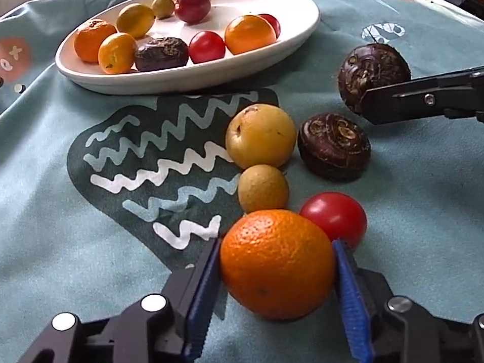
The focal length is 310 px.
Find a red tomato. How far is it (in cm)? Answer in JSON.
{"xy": [334, 216], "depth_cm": 13.1}
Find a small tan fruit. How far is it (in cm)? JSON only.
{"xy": [263, 189], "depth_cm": 14.3}
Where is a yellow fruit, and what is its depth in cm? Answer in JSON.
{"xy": [260, 135], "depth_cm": 15.4}
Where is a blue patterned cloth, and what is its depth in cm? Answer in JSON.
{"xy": [22, 198], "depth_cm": 14.4}
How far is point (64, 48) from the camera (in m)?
0.230
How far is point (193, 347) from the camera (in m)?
0.067
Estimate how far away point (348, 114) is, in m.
0.196
